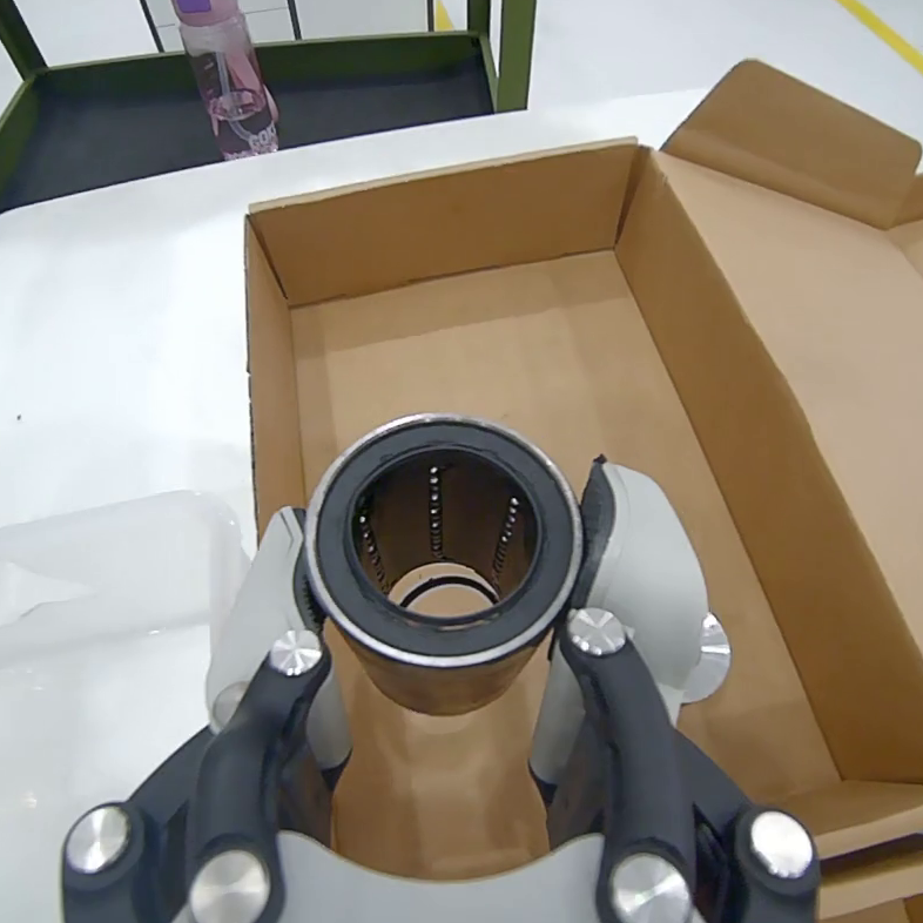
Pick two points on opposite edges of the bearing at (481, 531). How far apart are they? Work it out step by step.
Real size ≈ 5.2 cm
Edges: (339, 630), (563, 476)
Size in pixels = √((563 − 339)² + (630 − 476)²) = 272 px
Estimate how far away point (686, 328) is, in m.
0.283
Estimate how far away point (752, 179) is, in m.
0.309
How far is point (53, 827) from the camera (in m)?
0.231
